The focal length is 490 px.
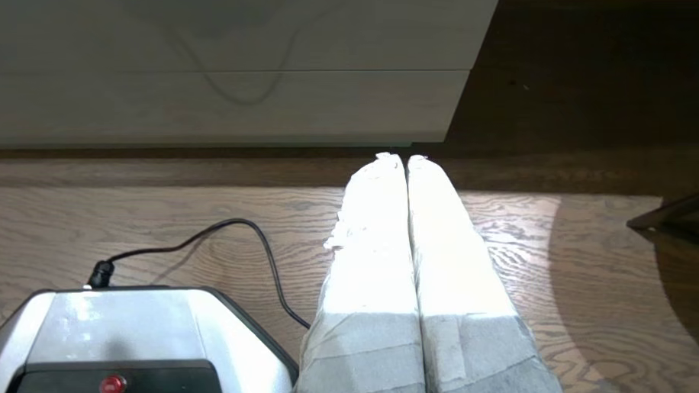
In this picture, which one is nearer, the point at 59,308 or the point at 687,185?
the point at 59,308

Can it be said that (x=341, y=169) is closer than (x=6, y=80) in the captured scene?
No

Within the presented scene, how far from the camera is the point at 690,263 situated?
0.86 metres

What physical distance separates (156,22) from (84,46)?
11.3 centimetres

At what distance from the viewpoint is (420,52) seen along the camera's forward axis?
0.60 m

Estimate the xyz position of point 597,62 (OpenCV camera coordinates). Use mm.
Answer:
(492, -264, 964)

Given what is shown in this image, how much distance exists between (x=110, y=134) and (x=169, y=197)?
158 mm

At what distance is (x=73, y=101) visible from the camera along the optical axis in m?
0.73

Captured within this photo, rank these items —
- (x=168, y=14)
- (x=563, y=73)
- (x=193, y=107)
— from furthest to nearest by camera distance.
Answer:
(x=563, y=73), (x=193, y=107), (x=168, y=14)

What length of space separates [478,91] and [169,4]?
619 millimetres

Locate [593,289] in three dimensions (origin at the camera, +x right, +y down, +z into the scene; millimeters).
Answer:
(432, 165, 856)

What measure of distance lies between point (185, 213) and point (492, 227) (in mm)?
569

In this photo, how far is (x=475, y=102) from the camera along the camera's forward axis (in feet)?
3.14

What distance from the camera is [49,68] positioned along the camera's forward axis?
2.124 feet

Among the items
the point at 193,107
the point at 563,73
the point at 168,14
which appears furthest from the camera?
the point at 563,73

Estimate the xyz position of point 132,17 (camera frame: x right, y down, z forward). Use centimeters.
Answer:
(-24.2, -19.9, 55.7)

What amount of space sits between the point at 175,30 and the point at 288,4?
5.64 inches

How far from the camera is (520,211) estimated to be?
35.19 inches

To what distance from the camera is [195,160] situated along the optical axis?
37.61 inches

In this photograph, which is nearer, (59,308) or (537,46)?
(59,308)

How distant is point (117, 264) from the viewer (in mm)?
912

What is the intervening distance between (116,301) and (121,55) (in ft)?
1.03

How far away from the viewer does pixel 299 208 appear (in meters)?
0.92
